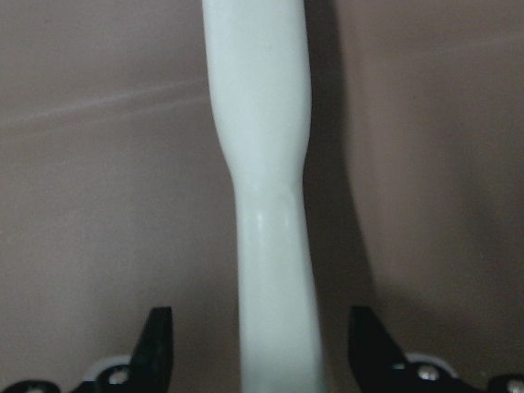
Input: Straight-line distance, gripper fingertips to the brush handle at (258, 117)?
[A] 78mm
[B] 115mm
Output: [A] 78mm
